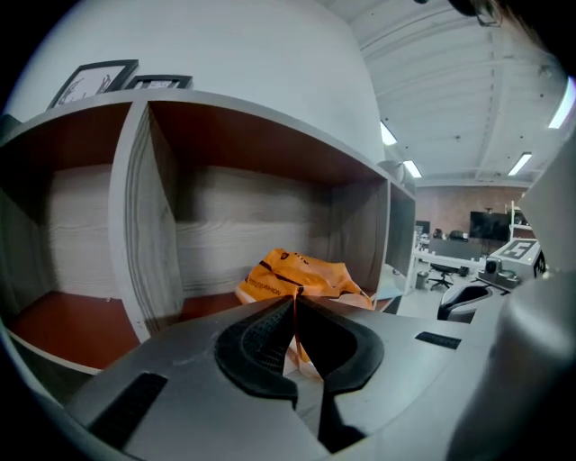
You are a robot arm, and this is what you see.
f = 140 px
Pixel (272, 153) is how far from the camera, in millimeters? About 145 millimeters.
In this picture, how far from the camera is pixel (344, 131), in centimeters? Maybe 31.4 centimeters.
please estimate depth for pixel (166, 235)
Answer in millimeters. 119 millimeters or so.
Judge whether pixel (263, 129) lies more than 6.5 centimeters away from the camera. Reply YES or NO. YES
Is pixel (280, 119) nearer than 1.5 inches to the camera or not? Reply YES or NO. NO
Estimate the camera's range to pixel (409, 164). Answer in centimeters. 223.7 centimeters.
